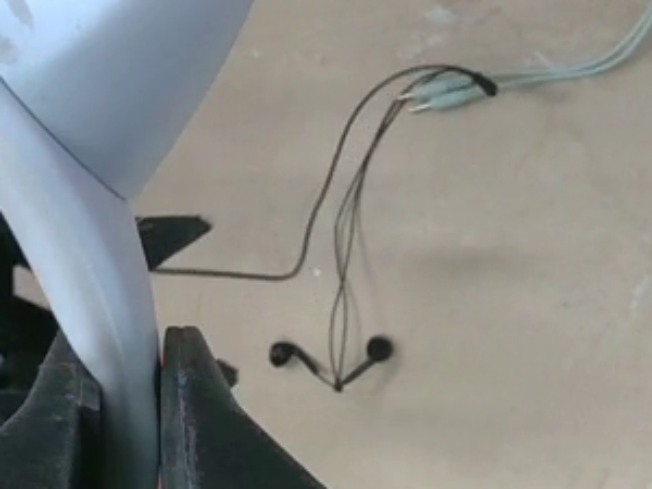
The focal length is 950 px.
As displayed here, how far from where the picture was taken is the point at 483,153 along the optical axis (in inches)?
22.37

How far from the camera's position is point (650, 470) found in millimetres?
521

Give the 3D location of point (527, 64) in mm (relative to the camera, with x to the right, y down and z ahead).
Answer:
(108, -101, 558)

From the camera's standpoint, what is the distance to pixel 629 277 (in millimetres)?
530

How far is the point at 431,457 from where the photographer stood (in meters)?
0.575

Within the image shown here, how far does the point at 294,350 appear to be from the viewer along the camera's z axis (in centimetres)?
62.0

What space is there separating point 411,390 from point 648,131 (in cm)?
19.3

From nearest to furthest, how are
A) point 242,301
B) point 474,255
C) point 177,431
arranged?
point 177,431 < point 474,255 < point 242,301

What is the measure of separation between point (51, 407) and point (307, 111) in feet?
1.746

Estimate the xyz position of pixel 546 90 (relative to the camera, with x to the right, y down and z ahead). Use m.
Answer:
(0.118, -0.085, 0.552)

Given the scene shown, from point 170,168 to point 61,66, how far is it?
23.01 inches

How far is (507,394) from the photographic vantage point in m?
0.557

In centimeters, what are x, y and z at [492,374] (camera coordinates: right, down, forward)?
(9.0, 7.4, 56.0)

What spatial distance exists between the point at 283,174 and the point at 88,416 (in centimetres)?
53.3

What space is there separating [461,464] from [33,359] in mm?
270

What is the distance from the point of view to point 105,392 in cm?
10.9

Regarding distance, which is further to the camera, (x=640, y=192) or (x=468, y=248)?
(x=468, y=248)

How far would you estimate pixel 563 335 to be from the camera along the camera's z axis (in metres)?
0.543

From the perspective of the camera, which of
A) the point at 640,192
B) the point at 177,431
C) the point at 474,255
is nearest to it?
the point at 177,431

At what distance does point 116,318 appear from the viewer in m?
0.110

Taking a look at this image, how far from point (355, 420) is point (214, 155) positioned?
0.671ft

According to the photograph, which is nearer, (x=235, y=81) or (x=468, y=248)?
(x=468, y=248)

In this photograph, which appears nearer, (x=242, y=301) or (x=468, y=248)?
(x=468, y=248)
